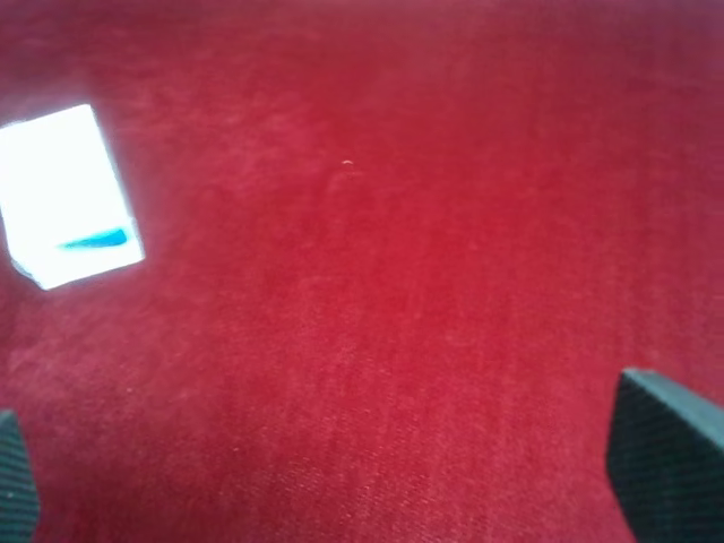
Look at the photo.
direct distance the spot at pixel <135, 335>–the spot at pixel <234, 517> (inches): 4.9
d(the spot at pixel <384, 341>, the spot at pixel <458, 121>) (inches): 7.2
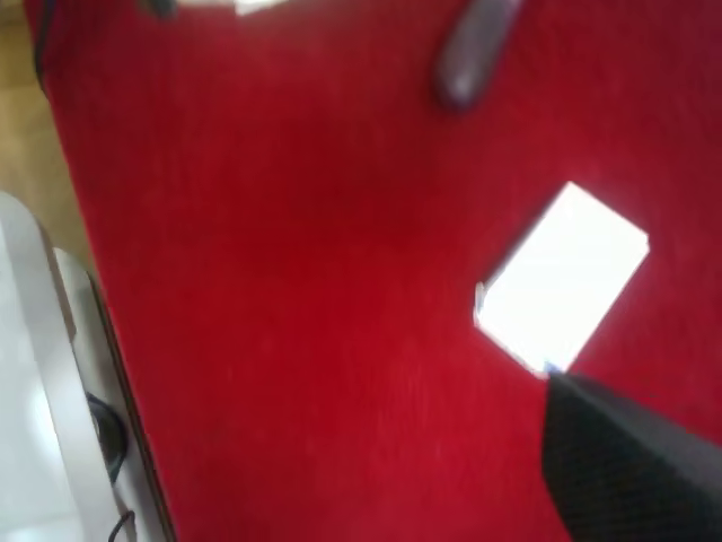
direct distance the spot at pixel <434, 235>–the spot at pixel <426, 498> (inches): 6.7
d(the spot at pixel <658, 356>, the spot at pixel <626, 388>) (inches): 1.2
